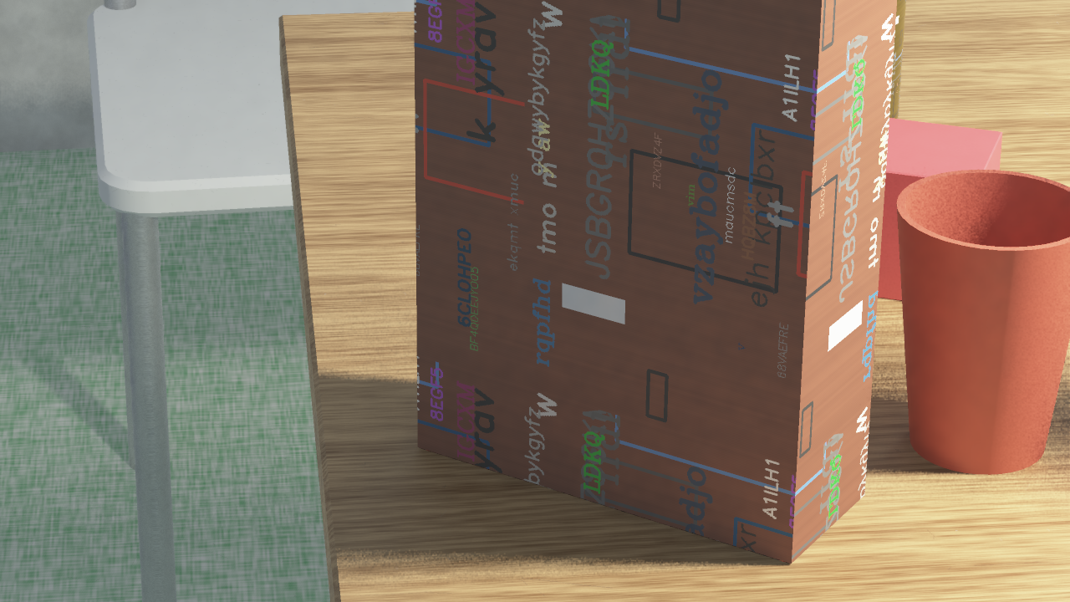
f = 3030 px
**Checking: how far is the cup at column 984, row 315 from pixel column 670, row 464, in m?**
about 0.126m

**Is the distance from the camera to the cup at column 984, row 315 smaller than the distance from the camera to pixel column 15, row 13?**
yes

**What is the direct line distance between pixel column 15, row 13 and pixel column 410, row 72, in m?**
about 2.053m

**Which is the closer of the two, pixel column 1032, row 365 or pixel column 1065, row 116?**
pixel column 1032, row 365

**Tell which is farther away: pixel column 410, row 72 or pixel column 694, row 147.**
pixel column 410, row 72

